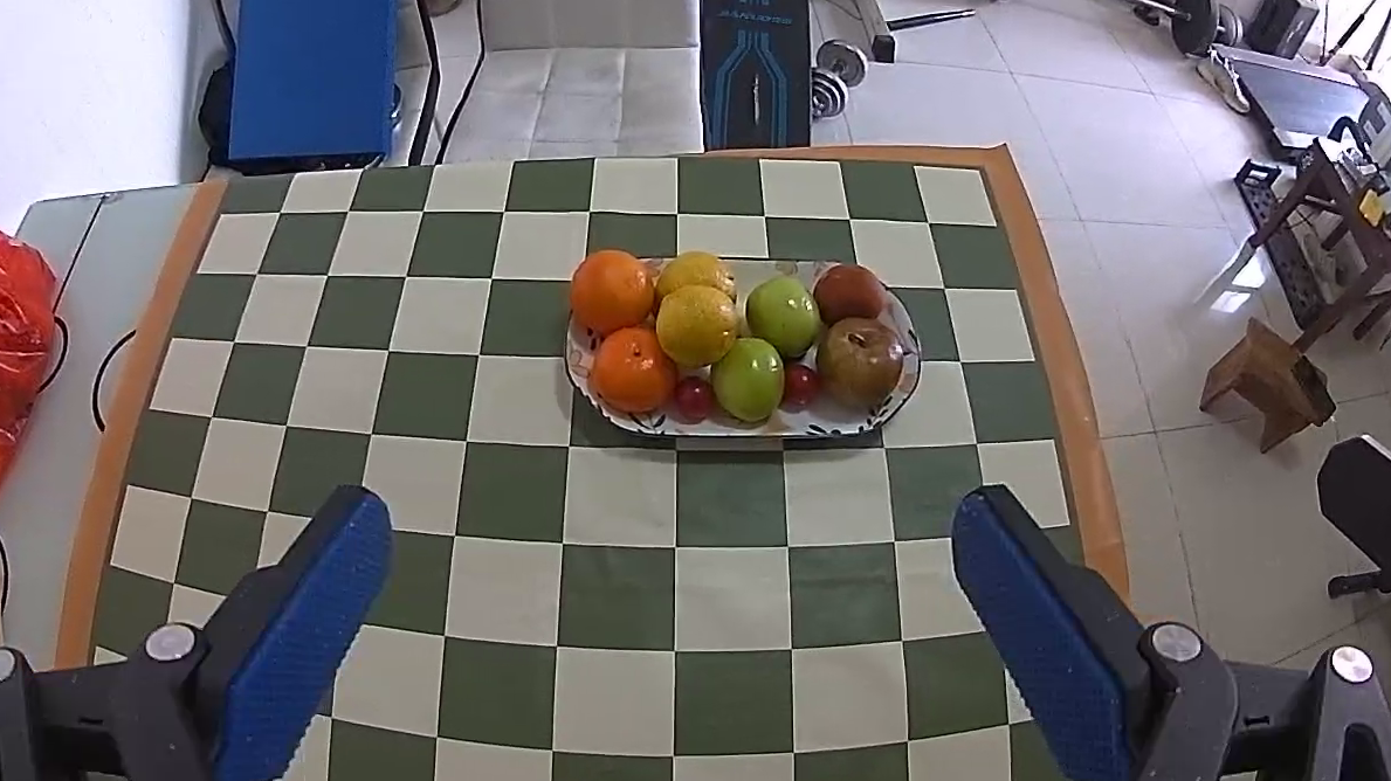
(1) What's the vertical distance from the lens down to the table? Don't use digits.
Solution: forty-nine centimetres
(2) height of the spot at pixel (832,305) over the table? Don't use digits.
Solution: five centimetres
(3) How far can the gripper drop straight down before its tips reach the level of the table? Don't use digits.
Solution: thirty-six centimetres
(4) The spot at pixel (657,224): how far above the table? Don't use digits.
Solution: zero centimetres
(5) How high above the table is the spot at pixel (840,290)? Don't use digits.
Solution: five centimetres
